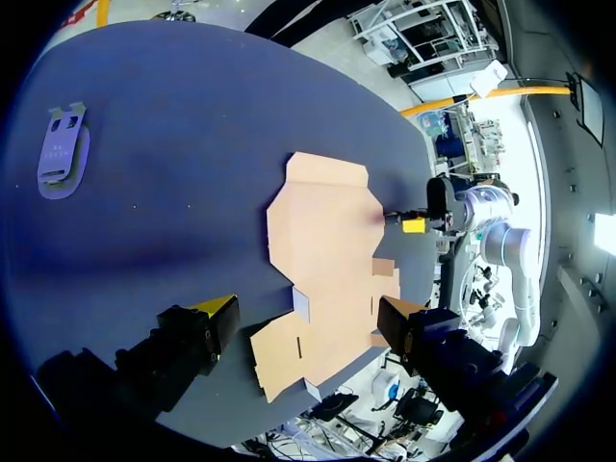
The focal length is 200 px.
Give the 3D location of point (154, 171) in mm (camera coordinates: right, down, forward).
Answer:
(-157, -55, 157)

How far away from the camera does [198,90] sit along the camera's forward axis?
0.18 m

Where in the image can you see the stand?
(63, 155)

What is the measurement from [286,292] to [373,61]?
3.10m

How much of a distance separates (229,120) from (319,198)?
0.17m

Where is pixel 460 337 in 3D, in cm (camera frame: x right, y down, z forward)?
(5.9, 4.3, 5.4)

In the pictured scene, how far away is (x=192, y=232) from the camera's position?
0.19m

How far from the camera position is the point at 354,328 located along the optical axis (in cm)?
35.4

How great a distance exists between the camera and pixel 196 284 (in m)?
0.18

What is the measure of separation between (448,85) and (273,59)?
4224 millimetres

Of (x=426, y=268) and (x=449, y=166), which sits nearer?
(x=426, y=268)

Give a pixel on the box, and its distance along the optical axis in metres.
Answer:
[327,242], 0.305 metres

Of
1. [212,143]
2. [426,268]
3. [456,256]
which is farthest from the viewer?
[456,256]

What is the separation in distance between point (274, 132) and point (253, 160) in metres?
0.05

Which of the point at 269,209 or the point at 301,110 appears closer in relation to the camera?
the point at 269,209

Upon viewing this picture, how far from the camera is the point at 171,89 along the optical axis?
15.6cm

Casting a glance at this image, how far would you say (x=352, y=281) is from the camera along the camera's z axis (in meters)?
0.34

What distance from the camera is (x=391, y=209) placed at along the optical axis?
1.445 feet

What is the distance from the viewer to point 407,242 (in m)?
0.51
